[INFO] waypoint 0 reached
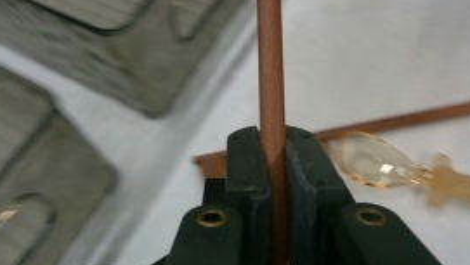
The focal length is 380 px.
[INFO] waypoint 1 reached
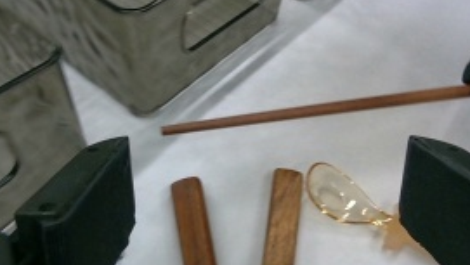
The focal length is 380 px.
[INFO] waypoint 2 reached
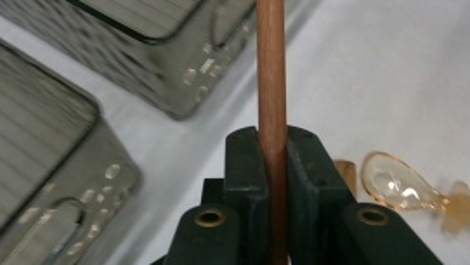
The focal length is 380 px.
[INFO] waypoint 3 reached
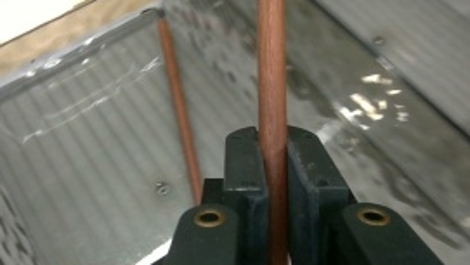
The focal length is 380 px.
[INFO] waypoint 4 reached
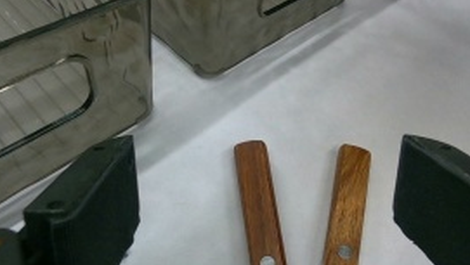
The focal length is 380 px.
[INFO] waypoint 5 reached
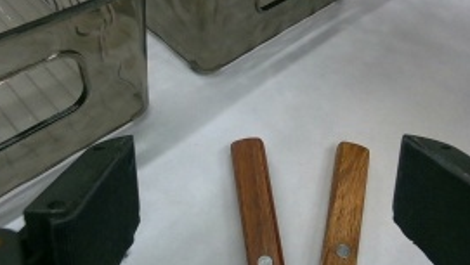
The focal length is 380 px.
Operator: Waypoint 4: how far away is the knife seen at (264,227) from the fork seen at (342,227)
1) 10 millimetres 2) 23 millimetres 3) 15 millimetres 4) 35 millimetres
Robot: 4
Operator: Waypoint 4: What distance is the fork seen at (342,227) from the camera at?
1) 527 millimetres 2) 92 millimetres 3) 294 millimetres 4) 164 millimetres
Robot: 4
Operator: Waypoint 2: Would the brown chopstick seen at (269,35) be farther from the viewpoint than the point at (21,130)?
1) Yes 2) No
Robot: 2
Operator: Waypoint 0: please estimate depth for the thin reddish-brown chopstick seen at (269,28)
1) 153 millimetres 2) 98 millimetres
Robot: 2
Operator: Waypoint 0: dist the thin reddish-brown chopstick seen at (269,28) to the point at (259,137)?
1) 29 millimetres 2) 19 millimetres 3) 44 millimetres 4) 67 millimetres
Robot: 1
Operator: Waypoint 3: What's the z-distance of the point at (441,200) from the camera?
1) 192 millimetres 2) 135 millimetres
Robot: 1
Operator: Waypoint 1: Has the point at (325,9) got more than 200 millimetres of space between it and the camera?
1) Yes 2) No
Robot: 1
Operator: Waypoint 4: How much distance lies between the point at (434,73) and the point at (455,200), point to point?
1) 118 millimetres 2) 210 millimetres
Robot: 2
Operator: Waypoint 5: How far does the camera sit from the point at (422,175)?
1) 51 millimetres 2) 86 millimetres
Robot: 2
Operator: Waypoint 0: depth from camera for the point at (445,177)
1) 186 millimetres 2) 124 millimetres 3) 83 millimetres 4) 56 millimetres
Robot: 1
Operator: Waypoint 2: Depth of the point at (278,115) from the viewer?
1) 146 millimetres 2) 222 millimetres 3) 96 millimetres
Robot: 3
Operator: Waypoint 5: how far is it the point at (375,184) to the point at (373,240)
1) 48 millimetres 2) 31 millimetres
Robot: 2
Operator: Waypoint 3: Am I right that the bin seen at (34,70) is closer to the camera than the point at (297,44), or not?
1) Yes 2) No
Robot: 2
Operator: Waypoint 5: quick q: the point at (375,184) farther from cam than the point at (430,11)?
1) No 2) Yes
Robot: 1
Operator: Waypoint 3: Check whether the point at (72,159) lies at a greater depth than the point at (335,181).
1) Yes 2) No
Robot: 1
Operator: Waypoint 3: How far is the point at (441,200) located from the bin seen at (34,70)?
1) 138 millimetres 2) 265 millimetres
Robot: 2
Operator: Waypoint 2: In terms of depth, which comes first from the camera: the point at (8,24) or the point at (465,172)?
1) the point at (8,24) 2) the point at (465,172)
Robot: 2
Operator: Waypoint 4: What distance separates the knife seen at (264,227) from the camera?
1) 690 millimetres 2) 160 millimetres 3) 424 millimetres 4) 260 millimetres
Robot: 2
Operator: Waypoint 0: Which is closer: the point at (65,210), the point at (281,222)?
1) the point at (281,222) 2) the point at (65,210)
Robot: 1
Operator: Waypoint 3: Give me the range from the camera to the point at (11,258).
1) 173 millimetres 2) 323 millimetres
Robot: 1
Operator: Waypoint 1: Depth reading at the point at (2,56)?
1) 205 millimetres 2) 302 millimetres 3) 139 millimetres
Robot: 1
